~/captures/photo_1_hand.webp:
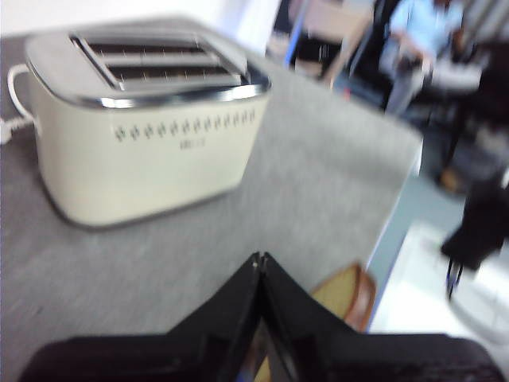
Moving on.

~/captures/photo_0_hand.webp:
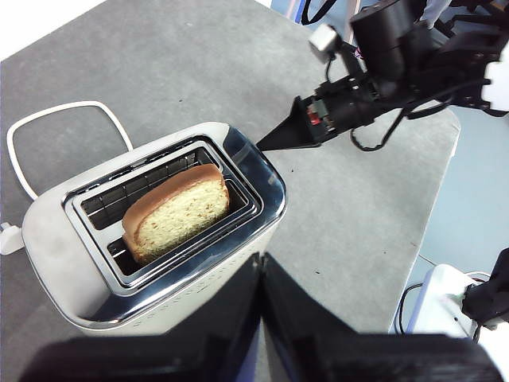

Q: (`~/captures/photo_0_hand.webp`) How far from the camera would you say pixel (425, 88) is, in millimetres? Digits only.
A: 378
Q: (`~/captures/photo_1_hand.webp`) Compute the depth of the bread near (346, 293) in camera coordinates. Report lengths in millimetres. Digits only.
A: 296
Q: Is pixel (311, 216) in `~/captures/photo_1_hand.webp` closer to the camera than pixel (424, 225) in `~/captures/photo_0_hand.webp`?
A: Yes
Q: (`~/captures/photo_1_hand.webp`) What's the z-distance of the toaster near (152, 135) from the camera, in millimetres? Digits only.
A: 352
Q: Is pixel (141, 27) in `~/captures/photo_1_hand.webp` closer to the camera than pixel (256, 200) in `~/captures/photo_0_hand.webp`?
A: No
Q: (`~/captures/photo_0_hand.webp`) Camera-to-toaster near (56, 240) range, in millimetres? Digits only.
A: 328
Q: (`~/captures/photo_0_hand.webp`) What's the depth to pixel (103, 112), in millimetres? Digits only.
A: 624
